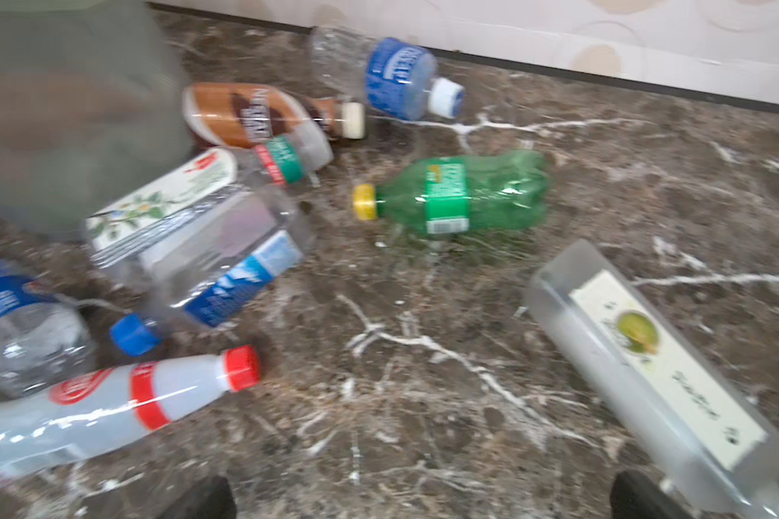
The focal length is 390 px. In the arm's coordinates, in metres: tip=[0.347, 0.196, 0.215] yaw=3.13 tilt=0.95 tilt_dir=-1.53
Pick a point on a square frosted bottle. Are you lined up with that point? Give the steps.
Square frosted bottle: at (662, 378)
Going straight down, the gripper lands at: (439, 492)
Gap right in the image ≈ 0.139 m
Gap up in the image ≈ 0.057 m
Image right, in the arm's axes = (cos(yaw), sin(yaw)) = (cos(3.13), sin(3.13)) = (-1.000, 0.012)
Image up, in the arm's axes = (-sin(yaw), cos(yaw)) = (-0.012, -1.000)
Move = gap right × image right + gap up × image up = 0.139 × (-1.000, 0.012) + 0.057 × (-0.012, -1.000) = (-0.140, -0.055) m
Target = tip + move = (0.347, 0.196) + (-0.140, -0.055) = (0.207, 0.141) m
Distance to move = √((-0.140)² + (-0.055)²) = 0.150 m
Lined up (within 0.02 m)? 0.150 ≥ 0.02, so no
